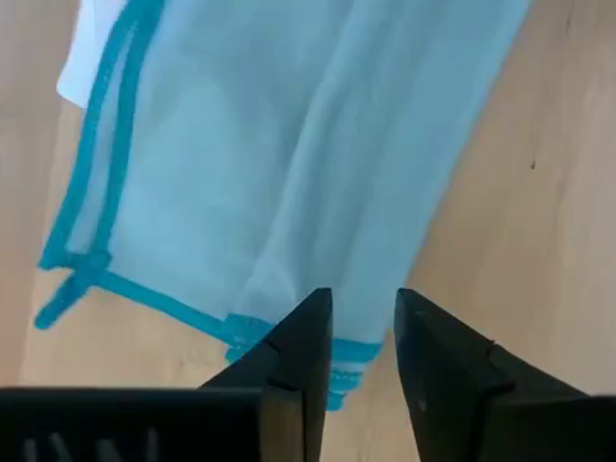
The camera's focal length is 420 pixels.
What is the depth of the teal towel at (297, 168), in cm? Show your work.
Physical span ≈ 14.1 cm
Edge pixels: (82, 107), (435, 207)
Span in pixels = √((435 − 82)² + (207 − 107)²) = 367 px
Distance from the camera = focal length × physical span ÷ span in pixels = 420 × 14.1 ÷ 367 = 16.1 cm
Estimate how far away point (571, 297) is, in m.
0.138
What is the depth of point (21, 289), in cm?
16.9
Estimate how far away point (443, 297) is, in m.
0.145
